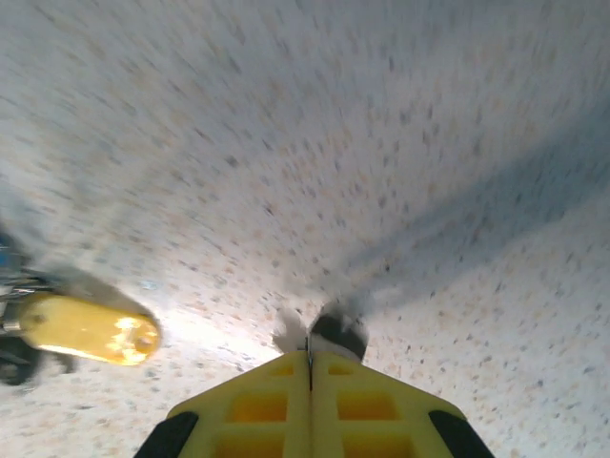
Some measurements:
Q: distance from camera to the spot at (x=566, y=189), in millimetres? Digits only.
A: 150
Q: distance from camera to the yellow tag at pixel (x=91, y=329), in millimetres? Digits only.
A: 151
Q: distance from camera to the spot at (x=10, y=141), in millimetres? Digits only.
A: 150
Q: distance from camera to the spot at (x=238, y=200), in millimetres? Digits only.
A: 152
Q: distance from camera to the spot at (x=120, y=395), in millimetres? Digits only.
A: 161
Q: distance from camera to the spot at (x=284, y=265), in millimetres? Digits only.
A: 154
